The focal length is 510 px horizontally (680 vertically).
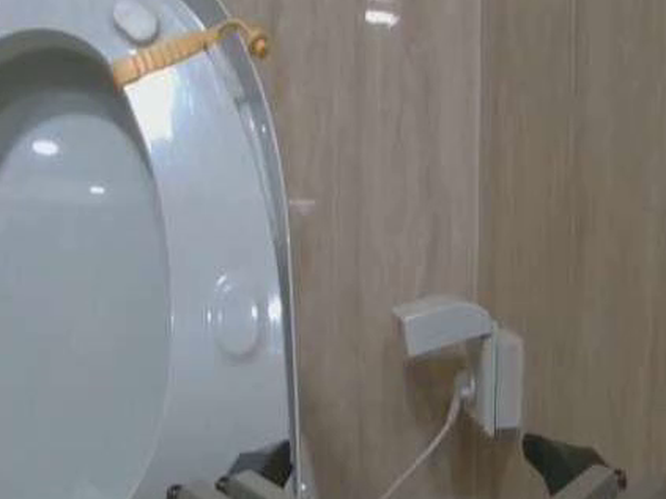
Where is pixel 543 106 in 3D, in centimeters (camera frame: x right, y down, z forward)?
(25.7, -13.0, 60.9)

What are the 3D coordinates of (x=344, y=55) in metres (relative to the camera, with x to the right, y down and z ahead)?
(0.018, -0.204, 0.749)

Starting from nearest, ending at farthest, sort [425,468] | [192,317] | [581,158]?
[192,317], [581,158], [425,468]

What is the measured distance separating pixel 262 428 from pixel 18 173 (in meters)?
0.265

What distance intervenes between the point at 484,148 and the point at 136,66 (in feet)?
1.622

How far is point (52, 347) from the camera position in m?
0.431

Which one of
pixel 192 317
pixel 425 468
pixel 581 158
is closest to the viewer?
pixel 192 317

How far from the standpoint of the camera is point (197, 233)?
39.4 cm

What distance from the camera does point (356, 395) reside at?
0.711 meters

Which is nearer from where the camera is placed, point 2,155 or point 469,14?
point 2,155

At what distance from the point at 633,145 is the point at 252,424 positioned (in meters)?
0.372

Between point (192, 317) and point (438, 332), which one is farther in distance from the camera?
point (438, 332)

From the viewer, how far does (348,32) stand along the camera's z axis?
2.468 feet

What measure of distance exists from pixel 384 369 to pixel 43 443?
0.420 meters

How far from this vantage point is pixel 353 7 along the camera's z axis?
0.757m

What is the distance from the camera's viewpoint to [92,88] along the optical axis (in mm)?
462

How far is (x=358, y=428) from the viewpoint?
27.83 inches

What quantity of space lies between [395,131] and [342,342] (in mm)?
239

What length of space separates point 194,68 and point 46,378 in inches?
8.55

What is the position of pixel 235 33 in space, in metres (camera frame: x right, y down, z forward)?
(-0.078, -0.132, 0.448)

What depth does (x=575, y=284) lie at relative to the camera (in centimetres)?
52.1

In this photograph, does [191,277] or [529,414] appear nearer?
[191,277]

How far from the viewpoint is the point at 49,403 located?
16.67 inches
